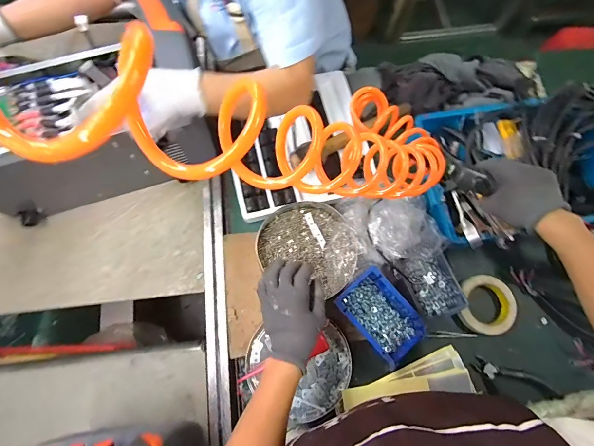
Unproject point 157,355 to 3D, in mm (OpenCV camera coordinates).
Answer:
(-264, 252, 641)

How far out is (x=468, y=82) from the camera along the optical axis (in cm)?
75.3

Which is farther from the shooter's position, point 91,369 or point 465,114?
point 465,114

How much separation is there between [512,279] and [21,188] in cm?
98.5

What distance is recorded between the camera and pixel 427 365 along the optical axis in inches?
25.09

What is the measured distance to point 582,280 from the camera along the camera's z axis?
42.3cm

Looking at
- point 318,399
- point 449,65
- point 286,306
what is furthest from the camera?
point 449,65

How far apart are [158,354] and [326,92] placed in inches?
26.08

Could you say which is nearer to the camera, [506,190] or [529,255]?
[506,190]

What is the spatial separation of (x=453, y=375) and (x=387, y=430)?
45.1 centimetres

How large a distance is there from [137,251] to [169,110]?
13.61 inches

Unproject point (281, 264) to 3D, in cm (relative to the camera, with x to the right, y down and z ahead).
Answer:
(-2.4, 6.3, 51.7)

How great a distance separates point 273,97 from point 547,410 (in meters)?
0.750

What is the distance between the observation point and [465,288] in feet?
2.256

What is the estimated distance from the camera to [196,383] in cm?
62.9

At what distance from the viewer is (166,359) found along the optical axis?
25.03 inches

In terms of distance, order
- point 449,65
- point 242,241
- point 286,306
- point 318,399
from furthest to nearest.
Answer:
1. point 449,65
2. point 242,241
3. point 318,399
4. point 286,306

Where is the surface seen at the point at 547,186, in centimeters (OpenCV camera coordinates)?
(35.3, -5.1, 47.5)

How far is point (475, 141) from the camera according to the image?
2.359 ft

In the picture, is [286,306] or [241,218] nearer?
[286,306]

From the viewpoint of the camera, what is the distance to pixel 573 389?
0.632m

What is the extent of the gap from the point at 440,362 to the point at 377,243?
0.259 metres

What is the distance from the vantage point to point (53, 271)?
692mm
